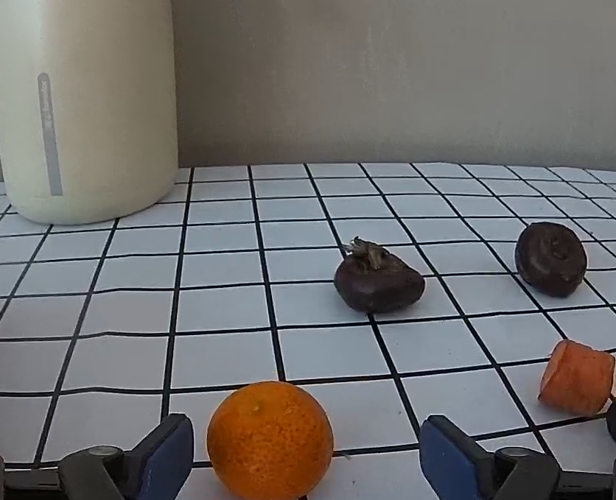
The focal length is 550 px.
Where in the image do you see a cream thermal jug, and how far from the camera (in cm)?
(87, 28), 30.2 cm

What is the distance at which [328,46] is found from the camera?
0.460 metres

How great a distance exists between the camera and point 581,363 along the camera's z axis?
19.6cm

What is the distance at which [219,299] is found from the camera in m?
0.278

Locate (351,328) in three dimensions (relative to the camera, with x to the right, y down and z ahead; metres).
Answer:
(0.021, 0.037, 0.258)

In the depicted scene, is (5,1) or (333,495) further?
(5,1)

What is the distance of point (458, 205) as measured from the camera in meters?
0.403

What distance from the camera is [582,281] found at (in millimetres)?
307

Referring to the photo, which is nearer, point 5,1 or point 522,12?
point 5,1

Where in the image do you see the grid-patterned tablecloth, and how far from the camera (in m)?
(234,256), 0.319 m

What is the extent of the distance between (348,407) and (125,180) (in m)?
0.226

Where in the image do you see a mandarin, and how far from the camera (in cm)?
[269, 442], 15.3 cm

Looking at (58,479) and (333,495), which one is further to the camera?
(333,495)

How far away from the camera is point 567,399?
19.7 centimetres

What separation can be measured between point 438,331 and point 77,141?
9.60 inches

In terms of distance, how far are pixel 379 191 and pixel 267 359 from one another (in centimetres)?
21.8

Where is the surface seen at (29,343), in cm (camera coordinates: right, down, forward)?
(-13.2, 4.3, 23.7)

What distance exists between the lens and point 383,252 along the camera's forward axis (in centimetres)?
26.9

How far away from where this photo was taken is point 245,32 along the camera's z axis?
446 mm

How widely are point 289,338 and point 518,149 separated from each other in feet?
1.252
